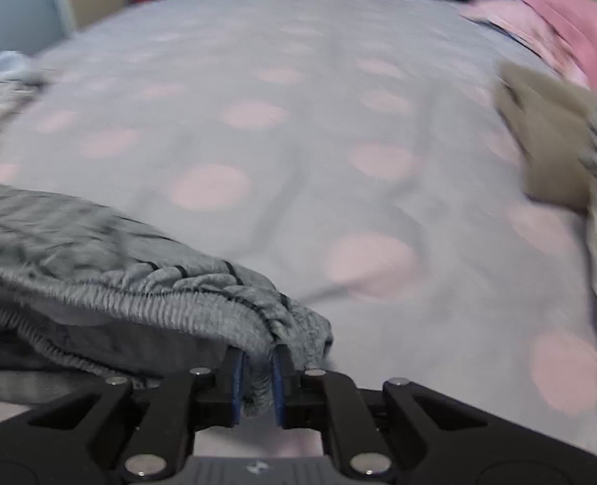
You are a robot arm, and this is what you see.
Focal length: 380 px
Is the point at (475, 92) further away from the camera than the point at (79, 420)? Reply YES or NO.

YES

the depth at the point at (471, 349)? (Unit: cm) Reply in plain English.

The point at (471, 349) appears at a camera distance of 23.0 cm.

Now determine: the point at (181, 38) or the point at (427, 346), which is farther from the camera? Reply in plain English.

Between the point at (181, 38) and the point at (427, 346), the object deeper in the scene is the point at (181, 38).

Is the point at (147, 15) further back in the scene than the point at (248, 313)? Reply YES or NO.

YES

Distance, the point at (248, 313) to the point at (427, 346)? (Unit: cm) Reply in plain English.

A string stretched from the point at (248, 313) to the point at (427, 346) would measure 14.5 cm.

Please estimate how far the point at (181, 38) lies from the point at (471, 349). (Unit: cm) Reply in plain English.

The distance separating the point at (181, 38) and the point at (471, 349) is roughly 82.0 cm.

